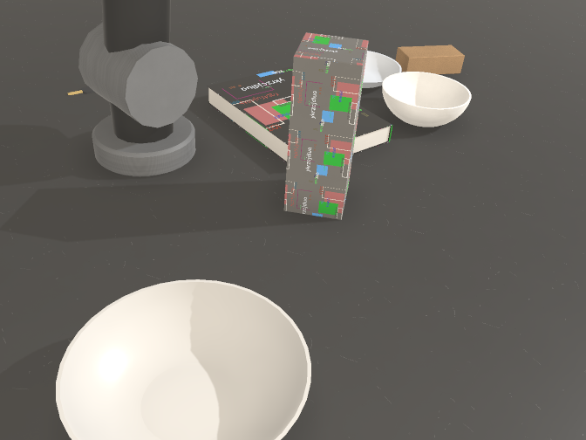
- How far is the box at column 323, row 123 from me, looking through this camera?
- 0.625 m.
- How far is the spot at column 293, row 186 from me, looking through this camera?
- 0.679 m.
- How far is the bowl at column 185, row 367 from me, looking through this camera?
- 0.505 m.
- How far is the spot at column 44, row 333 from me, looking through this camera?
- 0.531 m.
- How far is the spot at column 286, row 332 from me, looking through this camera?
- 0.495 m.
- How far is the spot at column 101, row 118 from me, looking through this camera?
- 0.860 m.
- Which of the spot at column 70, row 346 and the spot at column 28, row 219 is the camera farther from?
- The spot at column 28, row 219.
- Can you estimate how far the bowl at column 185, row 367 is from the box at column 323, row 123?
- 0.287 m.
